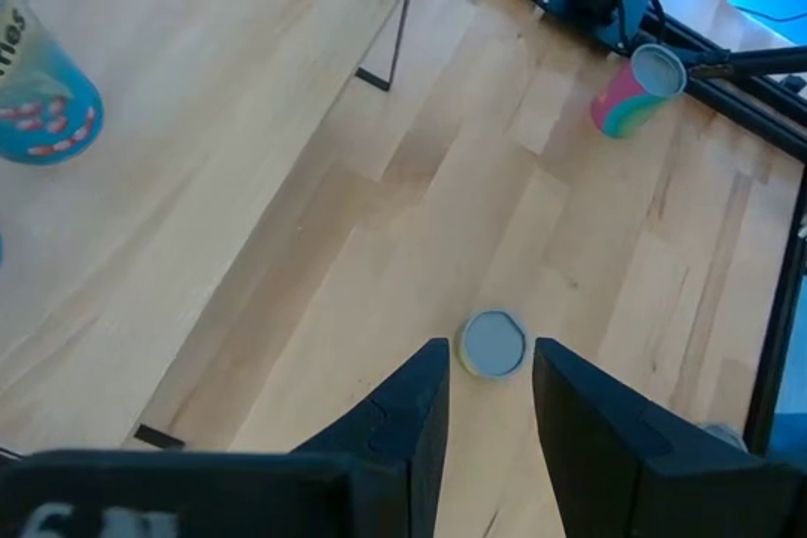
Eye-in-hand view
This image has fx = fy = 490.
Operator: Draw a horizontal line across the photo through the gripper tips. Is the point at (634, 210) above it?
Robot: yes
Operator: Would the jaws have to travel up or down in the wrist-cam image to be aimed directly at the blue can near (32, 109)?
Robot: up
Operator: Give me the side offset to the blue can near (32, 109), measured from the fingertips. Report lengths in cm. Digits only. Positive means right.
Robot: -22.8
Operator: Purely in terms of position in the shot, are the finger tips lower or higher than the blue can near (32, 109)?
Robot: lower
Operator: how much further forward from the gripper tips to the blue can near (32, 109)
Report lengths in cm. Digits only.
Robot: 16.9
